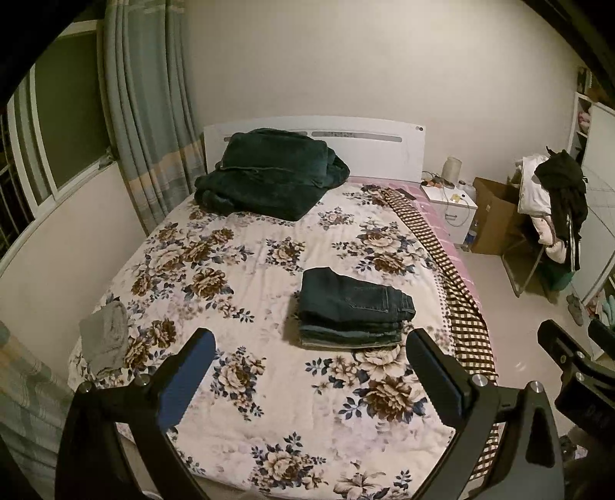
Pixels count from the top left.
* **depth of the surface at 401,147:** 60.0 inches.
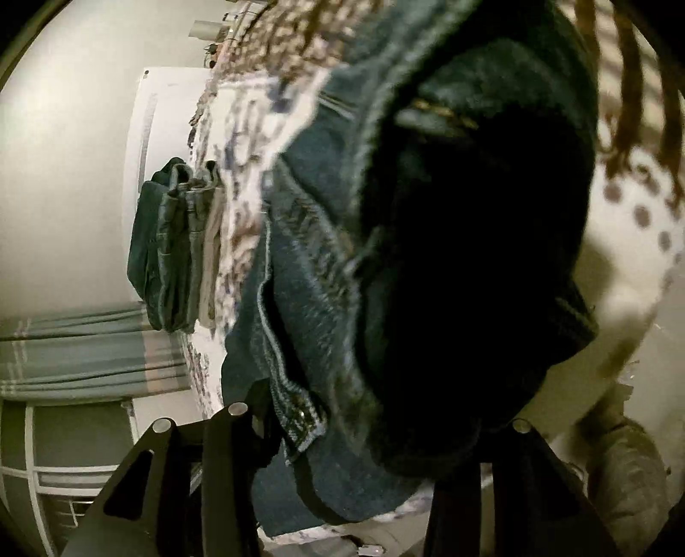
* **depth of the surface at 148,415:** 55.2 inches.
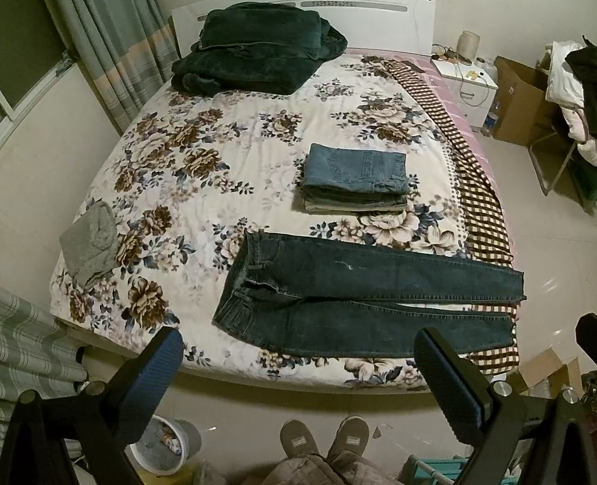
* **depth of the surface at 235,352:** 27.7 inches.
